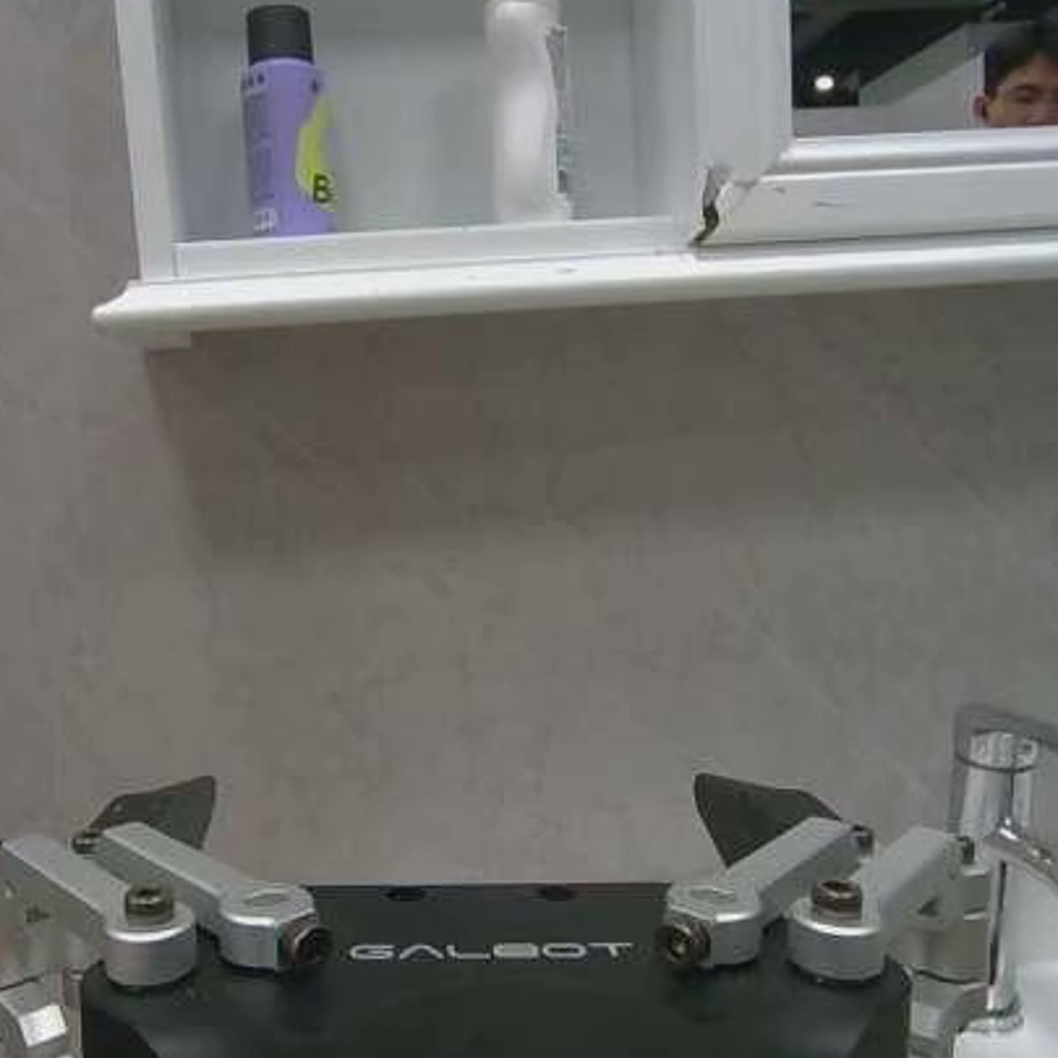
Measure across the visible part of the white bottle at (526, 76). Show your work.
True size: about 3.5 cm
Endpoints: (492, 78), (562, 74)
Size in pixels = sqrt((562 - 492)^2 + (78 - 74)^2) = 70 px
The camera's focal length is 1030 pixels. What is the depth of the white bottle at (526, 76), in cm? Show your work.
Depth = focal length * true size / size in pixels = 1030 * 3.5 / 70 = 51.5 cm
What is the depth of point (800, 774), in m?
0.658
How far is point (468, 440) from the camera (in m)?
0.611
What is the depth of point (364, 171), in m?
0.585
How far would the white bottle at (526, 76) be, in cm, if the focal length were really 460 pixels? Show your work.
Depth = focal length * true size / size in pixels = 460 * 3.5 / 70 = 23.0 cm
